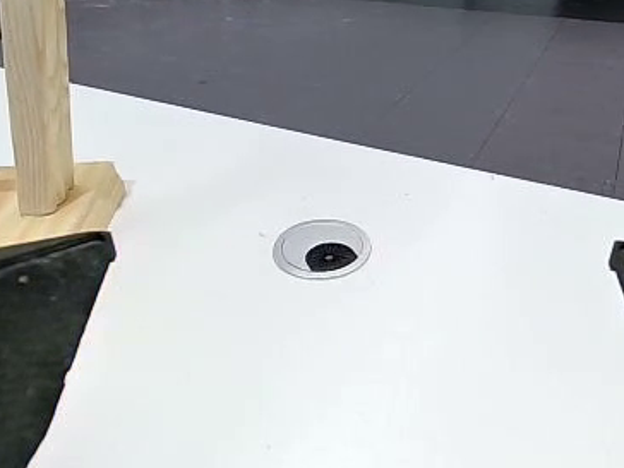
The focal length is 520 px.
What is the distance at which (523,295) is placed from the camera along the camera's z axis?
263mm

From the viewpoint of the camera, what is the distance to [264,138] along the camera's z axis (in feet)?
1.44

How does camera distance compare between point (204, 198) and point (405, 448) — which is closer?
point (405, 448)

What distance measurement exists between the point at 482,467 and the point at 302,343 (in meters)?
0.10

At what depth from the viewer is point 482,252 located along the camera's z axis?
11.61 inches

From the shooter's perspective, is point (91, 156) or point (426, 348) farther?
point (91, 156)

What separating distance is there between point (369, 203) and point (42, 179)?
19.6 cm

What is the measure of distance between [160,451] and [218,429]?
22 millimetres

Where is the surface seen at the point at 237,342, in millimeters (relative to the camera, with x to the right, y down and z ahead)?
(-34, 51, 253)

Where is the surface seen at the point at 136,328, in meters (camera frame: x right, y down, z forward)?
(-0.084, 0.045, 0.265)

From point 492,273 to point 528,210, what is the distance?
7.2cm

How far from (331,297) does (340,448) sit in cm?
8.5

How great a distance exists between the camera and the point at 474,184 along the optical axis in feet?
1.17

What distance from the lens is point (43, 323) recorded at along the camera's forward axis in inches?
3.25

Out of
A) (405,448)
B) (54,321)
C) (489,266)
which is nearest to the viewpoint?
(54,321)

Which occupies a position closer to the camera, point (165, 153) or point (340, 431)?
point (340, 431)

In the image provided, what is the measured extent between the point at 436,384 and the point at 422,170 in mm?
190

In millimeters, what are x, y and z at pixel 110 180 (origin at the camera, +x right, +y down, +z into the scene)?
(-132, -36, 361)

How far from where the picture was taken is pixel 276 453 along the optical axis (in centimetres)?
20.7

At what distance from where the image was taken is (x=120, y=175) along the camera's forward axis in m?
0.40

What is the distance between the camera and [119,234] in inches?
13.27

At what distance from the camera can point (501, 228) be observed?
31.2cm

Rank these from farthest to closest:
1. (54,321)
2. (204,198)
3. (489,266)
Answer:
(204,198)
(489,266)
(54,321)
